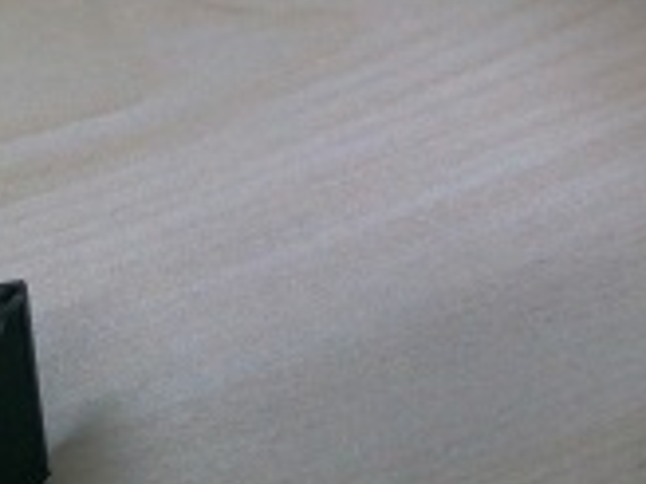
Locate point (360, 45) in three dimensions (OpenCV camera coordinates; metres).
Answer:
(0.006, -0.030, 0.132)

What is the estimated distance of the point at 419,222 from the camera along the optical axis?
116 mm

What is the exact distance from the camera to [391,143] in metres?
0.12

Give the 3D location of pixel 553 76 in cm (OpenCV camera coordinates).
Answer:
(3.4, -2.5, 12.7)

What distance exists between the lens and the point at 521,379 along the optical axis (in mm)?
105

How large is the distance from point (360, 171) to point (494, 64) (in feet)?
0.09

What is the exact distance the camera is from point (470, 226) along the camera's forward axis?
4.55 inches

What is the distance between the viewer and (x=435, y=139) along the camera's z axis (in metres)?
0.12

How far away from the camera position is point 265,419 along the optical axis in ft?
0.34

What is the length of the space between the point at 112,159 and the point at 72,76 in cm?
1.7

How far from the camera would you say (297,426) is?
0.339 ft

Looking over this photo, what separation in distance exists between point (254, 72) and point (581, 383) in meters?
0.07

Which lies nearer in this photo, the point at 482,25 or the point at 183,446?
the point at 183,446

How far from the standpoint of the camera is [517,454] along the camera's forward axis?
0.10 metres

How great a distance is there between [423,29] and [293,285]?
0.155ft

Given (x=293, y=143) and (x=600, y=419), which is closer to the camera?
(x=600, y=419)

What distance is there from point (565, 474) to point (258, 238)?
0.163ft

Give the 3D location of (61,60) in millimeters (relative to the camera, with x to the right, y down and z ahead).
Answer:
(-40, -27, 132)

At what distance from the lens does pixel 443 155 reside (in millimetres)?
121

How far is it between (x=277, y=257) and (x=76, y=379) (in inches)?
1.18
